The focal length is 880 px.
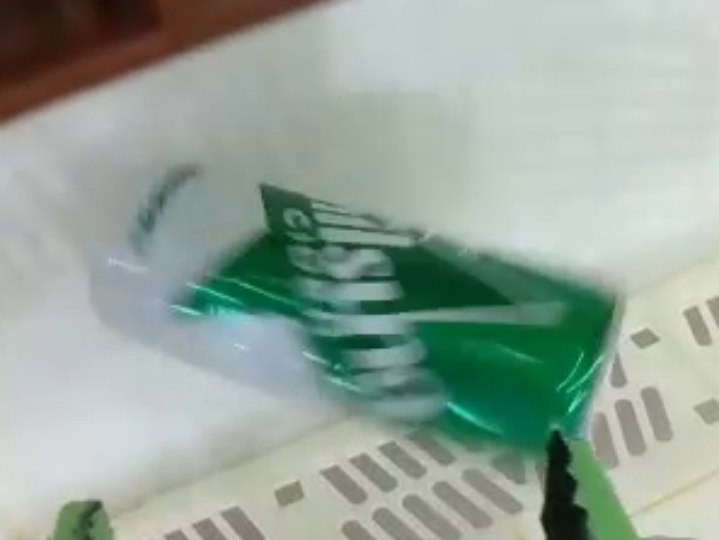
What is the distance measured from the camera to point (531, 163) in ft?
0.97

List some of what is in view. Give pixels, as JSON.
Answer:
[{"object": "green can", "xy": [374, 306]}]

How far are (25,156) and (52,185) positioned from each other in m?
0.01

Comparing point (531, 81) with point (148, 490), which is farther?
point (148, 490)

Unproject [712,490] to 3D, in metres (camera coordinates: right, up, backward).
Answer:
(0.117, -0.073, -0.269)

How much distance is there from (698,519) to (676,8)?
17.0cm

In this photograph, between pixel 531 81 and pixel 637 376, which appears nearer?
pixel 531 81

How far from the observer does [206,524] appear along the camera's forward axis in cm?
30.9

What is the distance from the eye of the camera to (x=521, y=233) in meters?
0.31

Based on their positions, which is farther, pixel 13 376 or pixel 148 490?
pixel 148 490

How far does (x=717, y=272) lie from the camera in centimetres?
34.3

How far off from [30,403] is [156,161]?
0.323ft

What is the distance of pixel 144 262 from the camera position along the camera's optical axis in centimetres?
26.2

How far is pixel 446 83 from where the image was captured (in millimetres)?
268

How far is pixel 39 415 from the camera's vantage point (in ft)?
0.94

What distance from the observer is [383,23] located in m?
0.25

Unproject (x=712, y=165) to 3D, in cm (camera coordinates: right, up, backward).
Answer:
(13.7, 4.0, -32.0)

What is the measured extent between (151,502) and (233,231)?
127 millimetres
